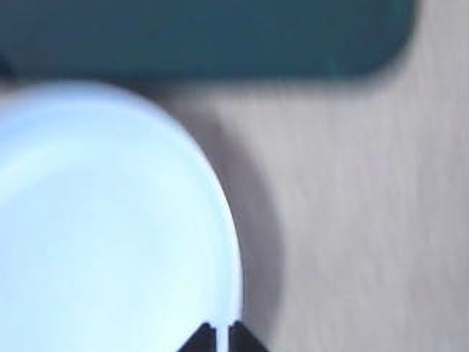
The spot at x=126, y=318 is 0 mm above the table.
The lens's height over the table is 261 mm.
